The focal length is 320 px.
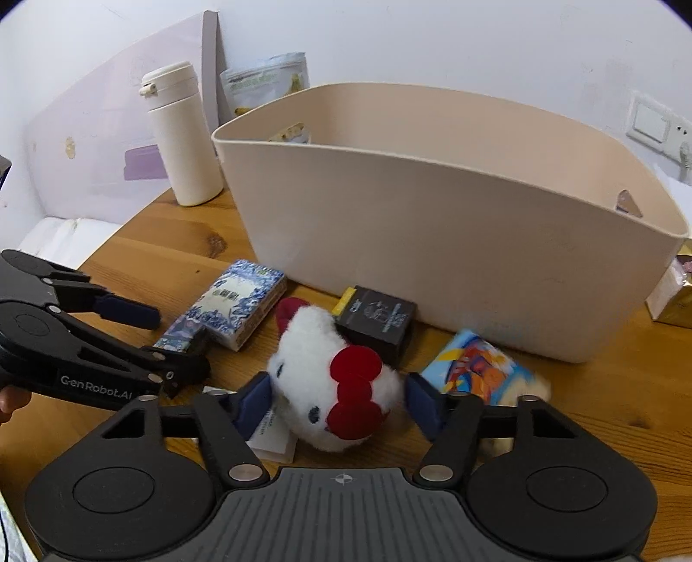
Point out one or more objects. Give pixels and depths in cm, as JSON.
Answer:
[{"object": "plush cat", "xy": [342, 389], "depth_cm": 12.4}, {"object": "bin", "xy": [433, 225], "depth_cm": 13.8}]

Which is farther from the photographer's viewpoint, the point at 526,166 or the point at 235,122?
the point at 526,166

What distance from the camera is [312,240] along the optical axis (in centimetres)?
18.5

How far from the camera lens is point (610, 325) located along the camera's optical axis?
132 millimetres

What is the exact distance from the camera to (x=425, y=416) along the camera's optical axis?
0.341 ft

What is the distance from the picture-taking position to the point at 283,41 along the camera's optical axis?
17.83 inches

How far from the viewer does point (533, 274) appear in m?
0.132

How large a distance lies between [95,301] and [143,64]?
2.368ft

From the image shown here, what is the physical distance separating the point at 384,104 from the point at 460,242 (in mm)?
224

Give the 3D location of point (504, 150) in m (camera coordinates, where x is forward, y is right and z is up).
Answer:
(0.258, 0.155, 0.148)

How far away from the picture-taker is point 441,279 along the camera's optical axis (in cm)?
16.1

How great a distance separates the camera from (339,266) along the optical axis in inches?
7.59

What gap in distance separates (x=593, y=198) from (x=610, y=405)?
7.44 inches

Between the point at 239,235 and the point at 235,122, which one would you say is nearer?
the point at 235,122

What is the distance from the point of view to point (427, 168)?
116mm

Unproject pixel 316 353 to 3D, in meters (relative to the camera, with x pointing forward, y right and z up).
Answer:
(0.130, -0.011, -0.020)

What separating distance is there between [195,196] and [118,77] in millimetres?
653

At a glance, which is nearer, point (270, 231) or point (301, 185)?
point (301, 185)
